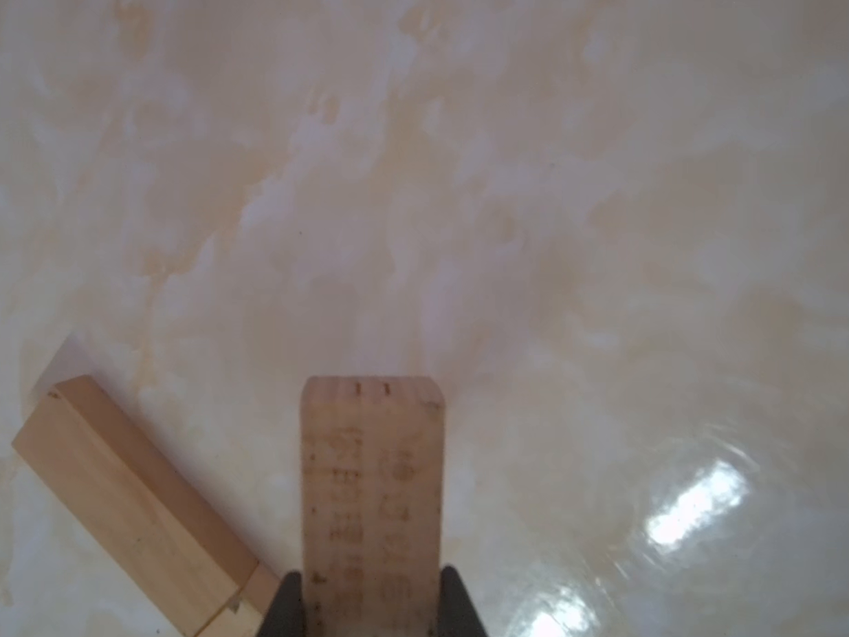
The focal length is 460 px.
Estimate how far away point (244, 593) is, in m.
0.128
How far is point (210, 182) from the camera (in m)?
0.128
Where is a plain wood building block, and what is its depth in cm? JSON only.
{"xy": [164, 534], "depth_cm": 12.9}
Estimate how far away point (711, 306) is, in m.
0.109
